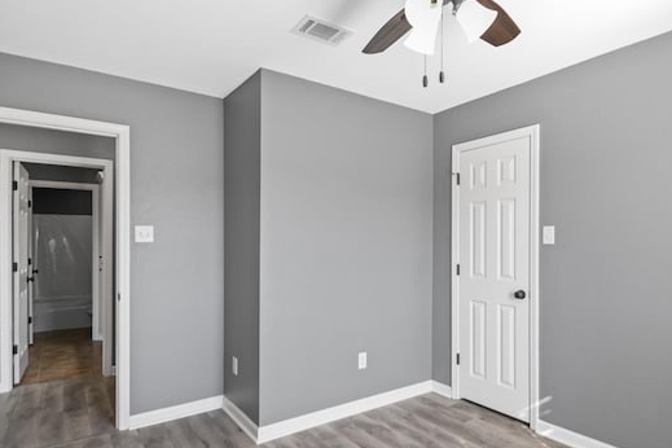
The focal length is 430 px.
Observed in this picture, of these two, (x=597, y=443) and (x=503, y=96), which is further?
(x=503, y=96)

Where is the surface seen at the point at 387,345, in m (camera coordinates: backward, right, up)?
(-3.57, 0.44, -1.02)

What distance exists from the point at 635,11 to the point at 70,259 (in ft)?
25.1

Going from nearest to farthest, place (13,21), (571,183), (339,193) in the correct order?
1. (13,21)
2. (571,183)
3. (339,193)

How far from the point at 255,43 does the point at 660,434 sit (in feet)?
10.7

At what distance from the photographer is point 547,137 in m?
2.97

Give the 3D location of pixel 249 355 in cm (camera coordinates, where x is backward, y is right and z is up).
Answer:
(-306, -62, -94)

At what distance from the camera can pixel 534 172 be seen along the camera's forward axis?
9.91ft

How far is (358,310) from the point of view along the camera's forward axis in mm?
3395

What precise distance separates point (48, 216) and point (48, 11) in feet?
18.0

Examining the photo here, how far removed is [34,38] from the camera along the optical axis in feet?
8.38

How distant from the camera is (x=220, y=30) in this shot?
2450 mm

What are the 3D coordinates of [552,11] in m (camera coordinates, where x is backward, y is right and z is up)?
(-2.17, 1.11, 1.09)

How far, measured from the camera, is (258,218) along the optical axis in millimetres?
2971

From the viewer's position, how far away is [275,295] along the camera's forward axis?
299 centimetres

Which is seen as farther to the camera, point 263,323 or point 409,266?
point 409,266

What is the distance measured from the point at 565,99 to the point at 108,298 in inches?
168

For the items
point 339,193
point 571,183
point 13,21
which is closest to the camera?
point 13,21

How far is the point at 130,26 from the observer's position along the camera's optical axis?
241 cm

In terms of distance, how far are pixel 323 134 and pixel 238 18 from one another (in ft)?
3.64

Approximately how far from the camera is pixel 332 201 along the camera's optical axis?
329cm

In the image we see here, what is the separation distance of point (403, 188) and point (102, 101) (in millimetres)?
2395

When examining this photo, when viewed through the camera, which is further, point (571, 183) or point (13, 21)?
point (571, 183)
